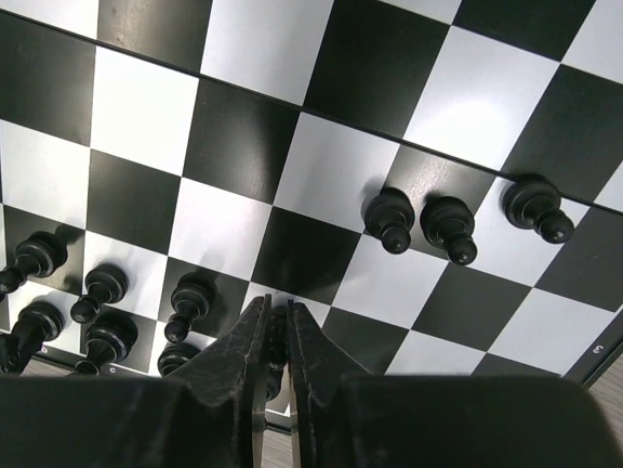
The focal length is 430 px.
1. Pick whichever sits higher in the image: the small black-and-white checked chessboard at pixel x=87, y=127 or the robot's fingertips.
the small black-and-white checked chessboard at pixel x=87, y=127
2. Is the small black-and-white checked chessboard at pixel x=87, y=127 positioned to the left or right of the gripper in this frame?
left
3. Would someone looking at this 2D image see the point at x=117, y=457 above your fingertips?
no
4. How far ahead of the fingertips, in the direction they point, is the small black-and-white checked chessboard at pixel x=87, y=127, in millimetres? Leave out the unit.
37
